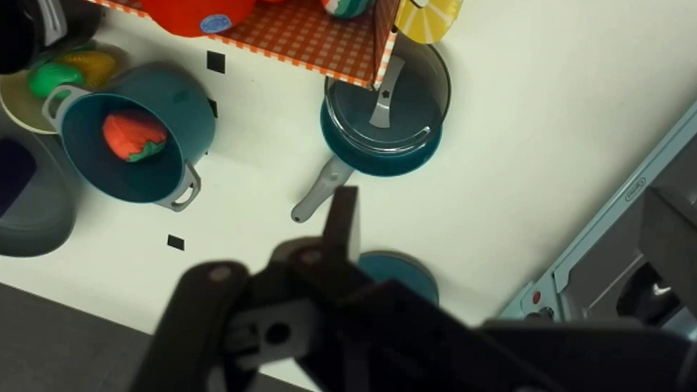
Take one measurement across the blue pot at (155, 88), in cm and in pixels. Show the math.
Physical size ≈ 12.6 cm
Edges: (110, 194), (142, 66)
Apparent size = sqrt((142 - 110)^2 + (194 - 66)^2) = 132 px
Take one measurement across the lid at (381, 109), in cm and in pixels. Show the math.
Physical size ≈ 9.2 cm
Edges: (337, 128), (431, 90)
Apparent size = sqrt((431 - 337)^2 + (128 - 90)^2) = 101 px
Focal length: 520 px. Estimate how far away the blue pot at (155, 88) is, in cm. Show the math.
Depth = focal length * physical size / apparent size = 520 * 12.6 / 132 = 49.6 cm
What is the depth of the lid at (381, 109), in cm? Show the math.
Depth = focal length * physical size / apparent size = 520 * 9.2 / 101 = 47.4 cm
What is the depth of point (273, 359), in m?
0.116
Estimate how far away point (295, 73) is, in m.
0.495
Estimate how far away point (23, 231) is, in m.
0.611
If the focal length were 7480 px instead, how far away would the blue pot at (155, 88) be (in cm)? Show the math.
Depth = focal length * physical size / apparent size = 7480 * 12.6 / 132 = 714.0 cm
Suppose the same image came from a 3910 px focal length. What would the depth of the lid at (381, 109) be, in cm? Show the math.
Depth = focal length * physical size / apparent size = 3910 * 9.2 / 101 = 356.2 cm
